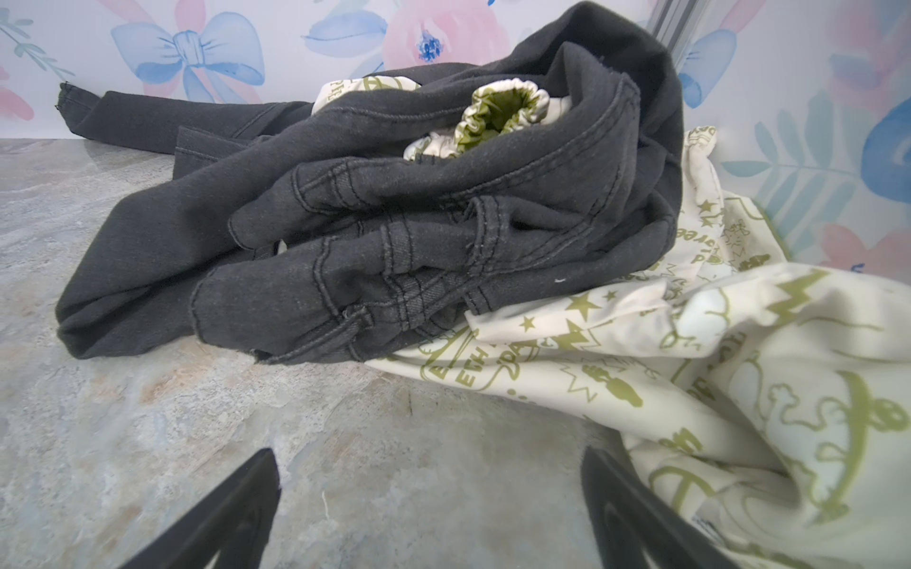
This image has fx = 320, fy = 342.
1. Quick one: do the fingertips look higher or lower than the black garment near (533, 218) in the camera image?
Lower
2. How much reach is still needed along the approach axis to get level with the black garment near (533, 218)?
78 mm
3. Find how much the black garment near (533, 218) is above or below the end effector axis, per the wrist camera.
Up 48 mm
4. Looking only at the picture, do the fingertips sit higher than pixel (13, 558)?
Yes
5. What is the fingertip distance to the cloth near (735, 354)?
131 mm
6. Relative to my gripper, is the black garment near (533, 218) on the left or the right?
Right
